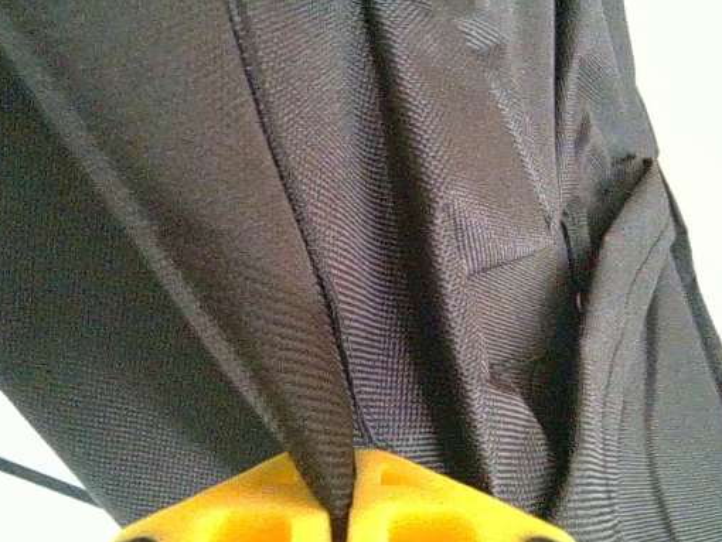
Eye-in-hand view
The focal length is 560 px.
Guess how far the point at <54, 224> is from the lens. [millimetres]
About 102 mm from the camera.

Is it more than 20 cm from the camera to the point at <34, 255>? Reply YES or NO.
NO

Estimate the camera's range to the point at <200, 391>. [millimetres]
Depth: 110 mm.

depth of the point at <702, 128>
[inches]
Somewhere near 24.1 in.

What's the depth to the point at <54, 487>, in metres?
Around 0.155 m.

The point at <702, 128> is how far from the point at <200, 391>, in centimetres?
66.2 cm or so.

